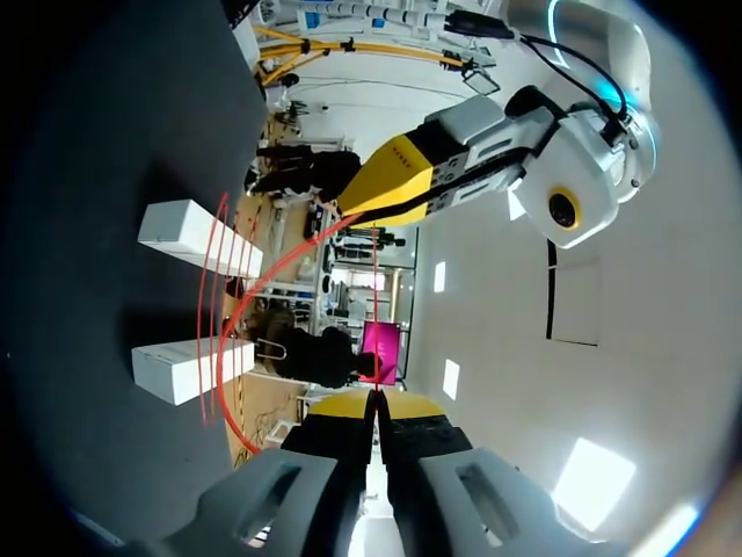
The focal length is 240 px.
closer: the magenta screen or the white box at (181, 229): white box
